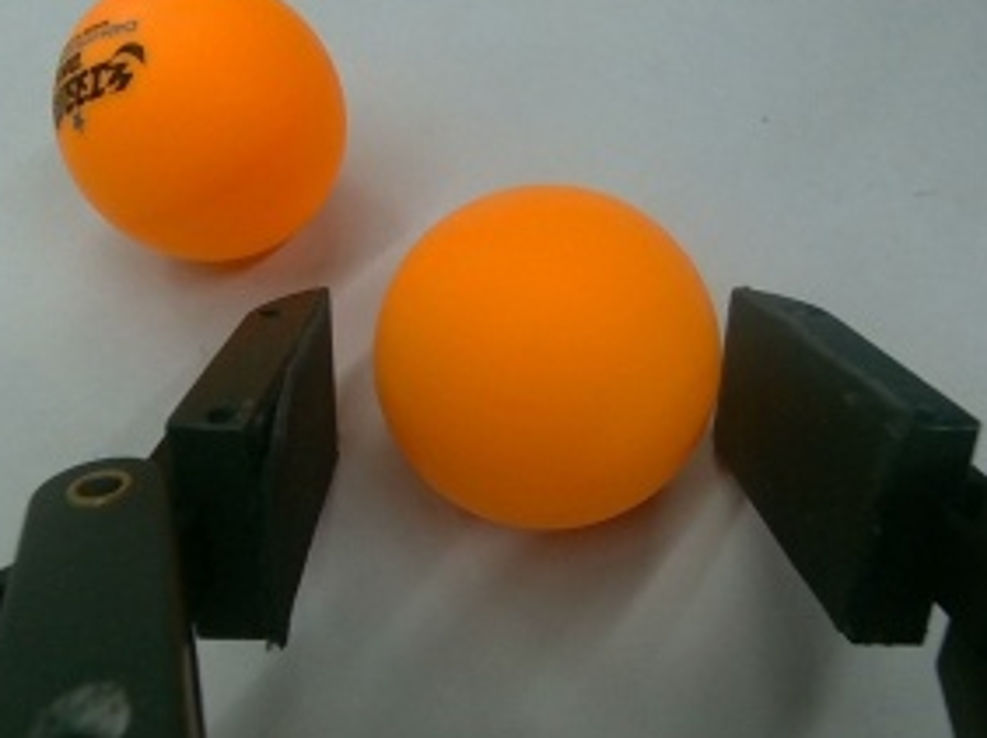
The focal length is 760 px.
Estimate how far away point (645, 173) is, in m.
0.13
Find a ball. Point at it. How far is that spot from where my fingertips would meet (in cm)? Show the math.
Where the fingertips would meet: pixel (519, 352), depth ~ 11.2 cm
Ball: pixel (547, 330), depth ~ 7.4 cm
Ahead = object depth - fingertip depth = 7.4 - 11.2 = -3.8 cm
Right of the fingertips ~ -0.1 cm
Down from the fingertips ~ -0.3 cm
Total distance = sqrt(ahead**2 + right**2 + down**2) = sqrt((-3.8)**2 + (-0.1)**2 + (-0.3)**2) = 3.8 cm
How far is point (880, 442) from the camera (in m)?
0.07
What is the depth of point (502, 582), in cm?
9.8
